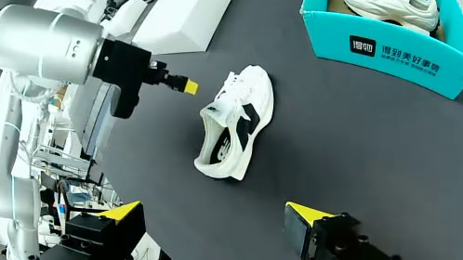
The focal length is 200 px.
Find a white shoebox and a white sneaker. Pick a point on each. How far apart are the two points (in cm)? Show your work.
White shoebox: pixel (180, 24), depth ≈ 55.2 cm
White sneaker: pixel (241, 110), depth ≈ 41.2 cm
Offset across the image ≈ 34.5 cm
Depth offset = 55.2 - 41.2 = 14.0 cm
Straight-line distance = sqrt(offset across the image^2 + depth offset^2) = sqrt(34.5^2 + 14.0^2) = 37.2 cm
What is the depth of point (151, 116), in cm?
75.0
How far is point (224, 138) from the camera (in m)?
0.464
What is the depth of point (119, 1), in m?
2.480
